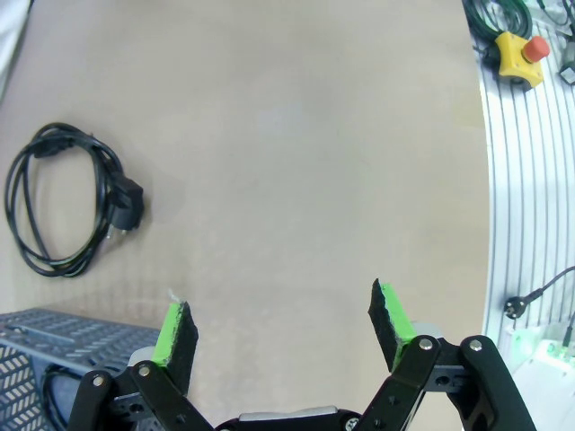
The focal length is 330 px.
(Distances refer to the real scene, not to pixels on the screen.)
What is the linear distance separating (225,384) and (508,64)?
1.914 ft

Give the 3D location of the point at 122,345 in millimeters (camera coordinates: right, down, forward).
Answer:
(-134, 102, 228)

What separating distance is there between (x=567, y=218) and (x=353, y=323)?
1.510ft

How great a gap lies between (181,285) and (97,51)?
28.1 cm

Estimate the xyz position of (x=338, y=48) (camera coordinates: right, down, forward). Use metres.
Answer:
(0.050, -0.169, 0.290)

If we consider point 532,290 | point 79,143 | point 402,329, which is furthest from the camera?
point 532,290

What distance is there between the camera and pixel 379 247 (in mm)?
284

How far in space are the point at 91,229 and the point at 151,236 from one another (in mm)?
71

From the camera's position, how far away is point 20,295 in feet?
0.946

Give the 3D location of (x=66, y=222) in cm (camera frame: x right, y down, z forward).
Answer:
(-23.4, 0.2, 28.9)

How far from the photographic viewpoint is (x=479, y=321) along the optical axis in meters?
0.280

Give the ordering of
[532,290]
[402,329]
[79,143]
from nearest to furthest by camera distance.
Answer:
[402,329], [79,143], [532,290]

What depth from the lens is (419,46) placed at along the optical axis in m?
0.289

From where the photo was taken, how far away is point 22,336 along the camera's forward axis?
196 millimetres

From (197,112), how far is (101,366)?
0.764 feet

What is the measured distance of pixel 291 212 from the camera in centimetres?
28.6

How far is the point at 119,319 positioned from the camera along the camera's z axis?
0.938 ft

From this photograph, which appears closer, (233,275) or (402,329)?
(402,329)

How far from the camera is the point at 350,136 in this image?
287 millimetres

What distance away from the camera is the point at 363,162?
286 mm

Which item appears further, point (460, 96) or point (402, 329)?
point (460, 96)

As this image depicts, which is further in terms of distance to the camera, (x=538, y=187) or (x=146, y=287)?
(x=538, y=187)

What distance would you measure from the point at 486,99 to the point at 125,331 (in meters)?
0.579
